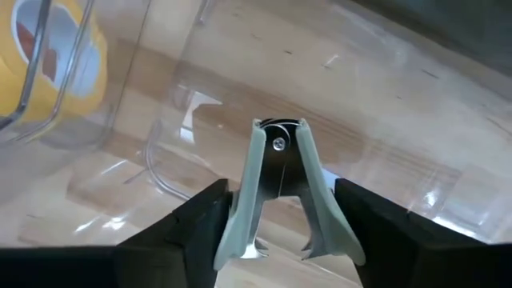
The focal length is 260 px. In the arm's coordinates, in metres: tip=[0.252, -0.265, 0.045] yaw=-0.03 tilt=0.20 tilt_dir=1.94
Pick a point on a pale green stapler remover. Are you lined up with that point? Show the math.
Pale green stapler remover: pixel (279, 192)
Where the gripper would land: (285, 189)
Offset right in the picture ≈ -0.002 m
Offset up in the picture ≈ 0.003 m
Picture right, in the arm's axes = (cos(yaw), sin(yaw)) = (cos(-0.03), sin(-0.03)) = (1.000, -0.030)
Picture up, in the arm's axes = (-sin(yaw), cos(yaw)) = (0.030, 1.000)
Move = offset right × picture right + offset up × picture up = -0.002 × (1.000, -0.030) + 0.003 × (0.030, 1.000) = (-0.002, 0.003) m
Goal = tip + move = (0.252, -0.265) + (-0.002, 0.003) = (0.250, -0.262) m
Distance to move = √((-0.002)² + 0.003²) = 0.004 m
Lined up (within 0.02 m)? 0.004 < 0.02, so yes
